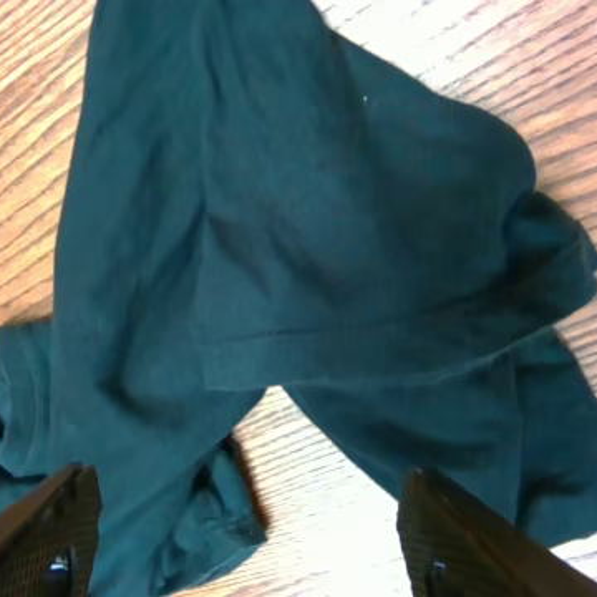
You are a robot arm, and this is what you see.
1. From the fingertips, how far forward (along the gripper axis) is the cloth located at (315, 246) in inches? Format: JSON
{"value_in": 5.4}
2. Can you confirm the cloth located at (315, 246) lies to the right of the end effector? Format: JSON
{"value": true}
